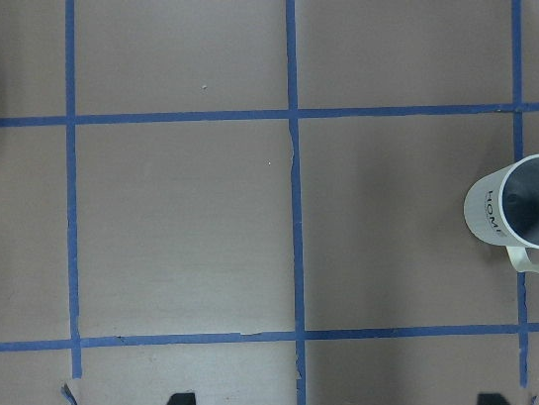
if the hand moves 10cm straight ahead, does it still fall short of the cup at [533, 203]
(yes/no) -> Yes.
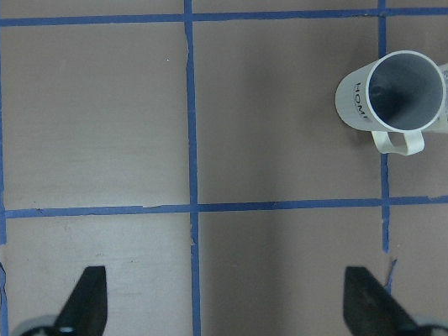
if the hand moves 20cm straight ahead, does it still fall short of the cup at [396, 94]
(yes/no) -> Yes.
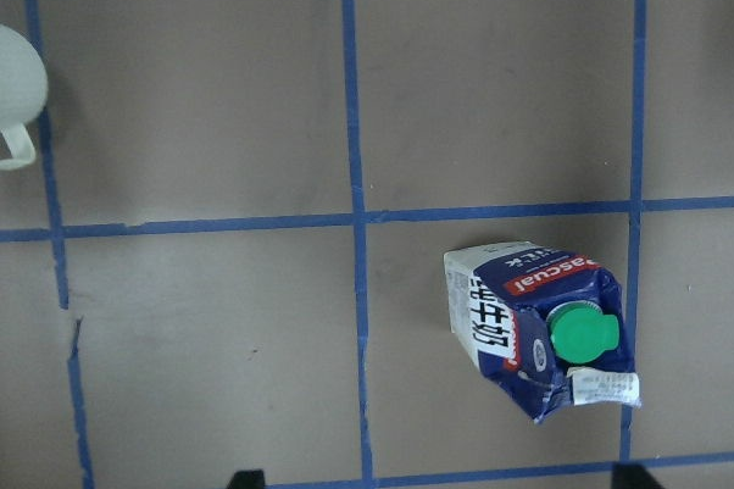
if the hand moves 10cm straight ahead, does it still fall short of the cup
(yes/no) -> Yes.
